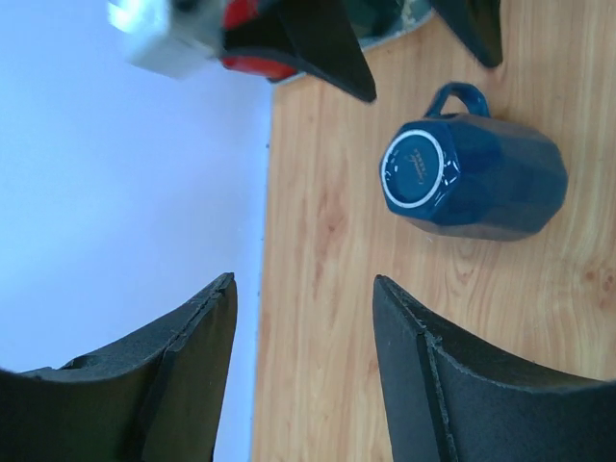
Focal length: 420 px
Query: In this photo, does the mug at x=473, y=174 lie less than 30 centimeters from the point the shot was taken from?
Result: yes
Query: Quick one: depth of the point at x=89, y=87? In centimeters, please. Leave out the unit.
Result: 49
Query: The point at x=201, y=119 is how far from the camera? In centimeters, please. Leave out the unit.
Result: 57
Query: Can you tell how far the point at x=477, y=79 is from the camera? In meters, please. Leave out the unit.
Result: 0.33
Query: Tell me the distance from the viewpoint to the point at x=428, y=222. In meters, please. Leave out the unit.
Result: 0.25
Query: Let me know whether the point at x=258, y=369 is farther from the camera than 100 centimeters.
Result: no
